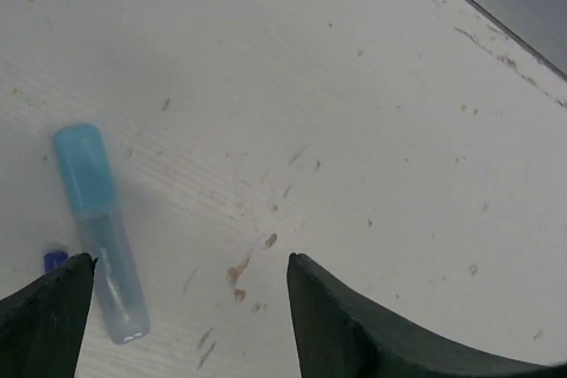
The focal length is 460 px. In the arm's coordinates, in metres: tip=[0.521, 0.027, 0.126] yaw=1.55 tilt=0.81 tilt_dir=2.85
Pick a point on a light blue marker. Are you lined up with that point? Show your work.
Light blue marker: at (107, 251)
Where the gripper would land if it went straight down: (144, 215)
Gap right in the image ~ -0.021 m
Gap up in the image ~ -0.019 m
Image right, in the arm's axes = (cos(yaw), sin(yaw)) = (cos(1.55), sin(1.55)) = (0.021, 1.000)
Image up, in the arm's axes = (-sin(yaw), cos(yaw)) = (-1.000, 0.021)
Move = gap right * image right + gap up * image up = -0.021 * (0.021, 1.000) + (-0.019) * (-1.000, 0.021) = (0.019, -0.021) m
New position = tip + move = (0.521, 0.027) + (0.019, -0.021) = (0.540, 0.006) m
Distance to move = sqrt(0.019**2 + (-0.021)**2) = 0.028 m
Lined up (within 0.02 m)? 0.028 >= 0.02, so no
